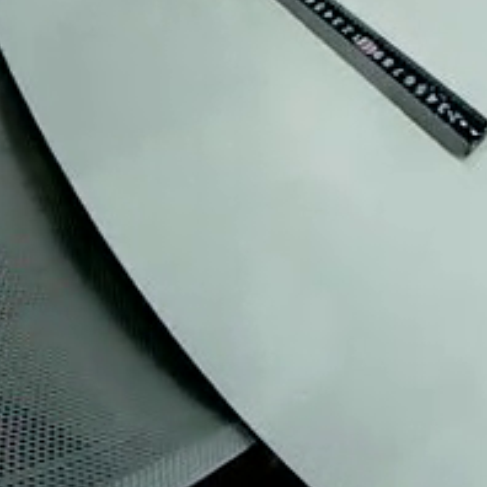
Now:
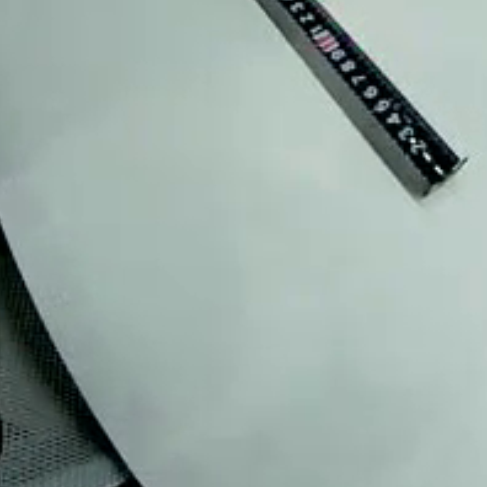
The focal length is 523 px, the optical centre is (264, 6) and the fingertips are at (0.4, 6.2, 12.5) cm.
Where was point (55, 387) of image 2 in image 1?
[176, 379]
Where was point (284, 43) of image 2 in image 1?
[330, 52]
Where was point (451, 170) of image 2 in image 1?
[485, 131]
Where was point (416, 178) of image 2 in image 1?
[456, 141]
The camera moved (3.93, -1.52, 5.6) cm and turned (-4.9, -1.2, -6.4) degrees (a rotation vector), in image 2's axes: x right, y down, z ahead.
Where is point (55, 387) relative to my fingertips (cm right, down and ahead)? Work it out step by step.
In image 1: (176, 379)
Lens distortion: too large to triangulate
Depth ≈ 20.5 cm
Right of the camera ≈ -11.0 cm
Down from the camera ≈ 20.1 cm
From the fingertips = (right, down, depth) − fingertips = (-11.0, 20.1, 20.5) − (0.4, 6.2, 12.5) = (-11.4, 13.9, 8.0) cm
Is that point where the fingertips would close? no
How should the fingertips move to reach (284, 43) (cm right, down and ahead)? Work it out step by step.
In image 1: (330, 52)
Lens distortion: small
Corrected for the turn = (330, 52) rotated by (4.9, 1.2, 6.4) degrees = (338, 15)
Parallax in x = 338 − 284 = 54 px
Pixels from centre = 338 − 264 = 74 px
Depth = (focal length × move right − pixels from centre × move ahead) ÷ parallax = (523 × 3.93 − 74 × 5.6) ÷ 54 = (2055.39 − 414.4) ÷ 54 = 1640.99 ÷ 54 = 30.4 cm
Right of the camera = (x − centre x) × depth ÷ focal length = (284 − 264) × 30.4 ÷ 523 = 1.2 cm
Down from the camera = (y − centre y) × depth ÷ focal length = (43 − 6) × 30.4 ÷ 523 = 2.2 cm
From the fingertips = (right, down, depth) − fingertips = (1.2, 2.2, 30.4) − (0.4, 6.2, 12.5) = (0.8, -4.0, 17.9) cm
Is that point where the fingertips would close? no
